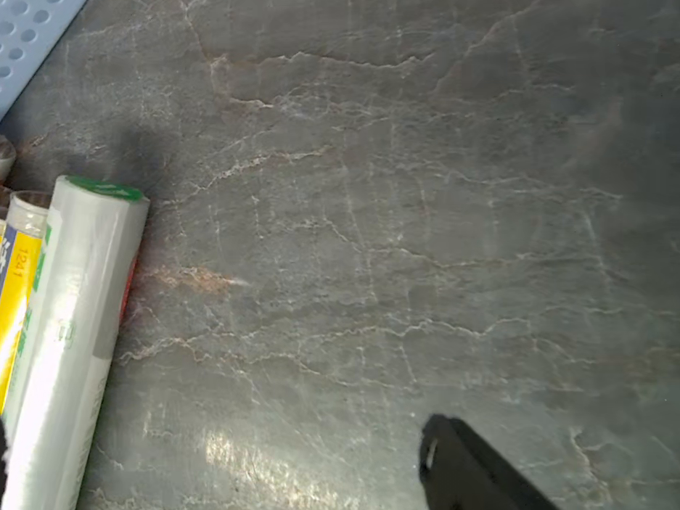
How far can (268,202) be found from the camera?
0.722ft

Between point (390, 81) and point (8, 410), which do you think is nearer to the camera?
point (390, 81)

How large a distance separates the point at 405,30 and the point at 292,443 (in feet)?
0.545

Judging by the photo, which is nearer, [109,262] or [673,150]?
[673,150]

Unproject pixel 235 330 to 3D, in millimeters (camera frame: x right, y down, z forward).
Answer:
(-49, 32, 228)

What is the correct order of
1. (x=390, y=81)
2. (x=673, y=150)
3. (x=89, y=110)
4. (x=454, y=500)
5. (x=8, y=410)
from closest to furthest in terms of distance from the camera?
(x=454, y=500), (x=673, y=150), (x=390, y=81), (x=8, y=410), (x=89, y=110)

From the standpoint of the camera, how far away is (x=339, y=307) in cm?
21.3

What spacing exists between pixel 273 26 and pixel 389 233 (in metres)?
0.101

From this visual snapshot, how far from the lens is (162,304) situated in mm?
239

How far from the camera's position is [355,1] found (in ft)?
0.670

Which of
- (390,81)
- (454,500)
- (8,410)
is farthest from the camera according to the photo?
(8,410)

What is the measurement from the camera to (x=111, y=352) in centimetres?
23.8

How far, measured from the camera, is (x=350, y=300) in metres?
0.212

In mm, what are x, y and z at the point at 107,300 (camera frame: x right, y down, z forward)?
(-111, 22, 222)

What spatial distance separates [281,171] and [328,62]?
48mm

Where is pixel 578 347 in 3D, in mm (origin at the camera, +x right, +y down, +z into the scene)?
(73, 26, 191)

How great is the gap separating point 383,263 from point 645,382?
8.3 centimetres

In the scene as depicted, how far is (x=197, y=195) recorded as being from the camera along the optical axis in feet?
0.756

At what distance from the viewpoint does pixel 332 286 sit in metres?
0.214

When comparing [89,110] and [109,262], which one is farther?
[89,110]

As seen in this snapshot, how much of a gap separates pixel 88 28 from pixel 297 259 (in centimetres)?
18.0

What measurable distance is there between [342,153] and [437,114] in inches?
1.51

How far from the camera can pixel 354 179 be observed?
0.684 feet
